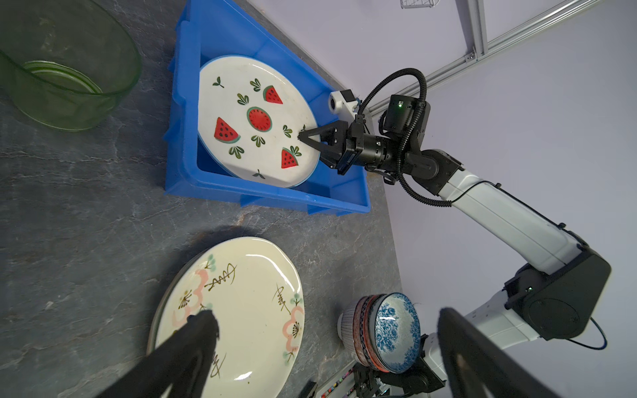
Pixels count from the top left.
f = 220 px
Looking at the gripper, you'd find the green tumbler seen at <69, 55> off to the left in this shot.
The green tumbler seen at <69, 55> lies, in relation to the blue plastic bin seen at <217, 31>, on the left side of it in the image.
